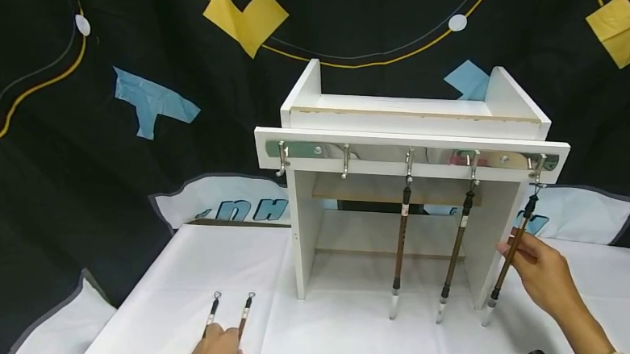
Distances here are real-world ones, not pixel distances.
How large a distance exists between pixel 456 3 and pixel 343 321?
588 mm

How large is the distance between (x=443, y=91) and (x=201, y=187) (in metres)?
0.545

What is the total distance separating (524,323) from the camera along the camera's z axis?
616 mm

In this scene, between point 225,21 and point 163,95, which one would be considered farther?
point 163,95

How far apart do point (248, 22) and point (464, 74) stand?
1.217ft

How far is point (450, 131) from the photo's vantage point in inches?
17.88

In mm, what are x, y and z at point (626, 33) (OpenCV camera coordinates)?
(457, -236, 526)

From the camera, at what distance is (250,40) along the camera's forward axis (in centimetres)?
66.8

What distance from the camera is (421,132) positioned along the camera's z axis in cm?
46.1

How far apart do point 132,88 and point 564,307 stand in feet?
2.305

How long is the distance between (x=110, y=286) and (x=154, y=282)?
7.1 centimetres

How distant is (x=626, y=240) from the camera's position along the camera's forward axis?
2.390 ft

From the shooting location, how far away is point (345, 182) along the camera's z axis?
72.4 cm

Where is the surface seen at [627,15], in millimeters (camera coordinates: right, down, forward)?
(448, -259, 514)

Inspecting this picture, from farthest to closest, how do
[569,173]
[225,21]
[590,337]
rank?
[569,173]
[225,21]
[590,337]

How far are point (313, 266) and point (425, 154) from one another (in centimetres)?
37.2

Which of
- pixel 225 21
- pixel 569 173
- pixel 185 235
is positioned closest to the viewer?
pixel 225 21

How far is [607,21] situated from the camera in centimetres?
52.9

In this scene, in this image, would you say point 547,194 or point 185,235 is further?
point 185,235

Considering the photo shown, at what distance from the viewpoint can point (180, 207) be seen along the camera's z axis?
875 mm

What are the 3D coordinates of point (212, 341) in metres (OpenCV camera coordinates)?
(-0.139, 0.252, 0.560)

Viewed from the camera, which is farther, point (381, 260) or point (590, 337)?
point (381, 260)

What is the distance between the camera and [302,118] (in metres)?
0.475
